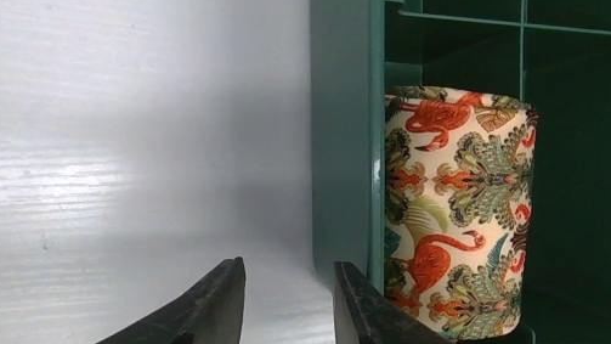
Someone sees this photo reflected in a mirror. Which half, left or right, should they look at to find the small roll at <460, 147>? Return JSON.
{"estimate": "left"}
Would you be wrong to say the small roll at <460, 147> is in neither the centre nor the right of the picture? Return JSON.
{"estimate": "yes"}
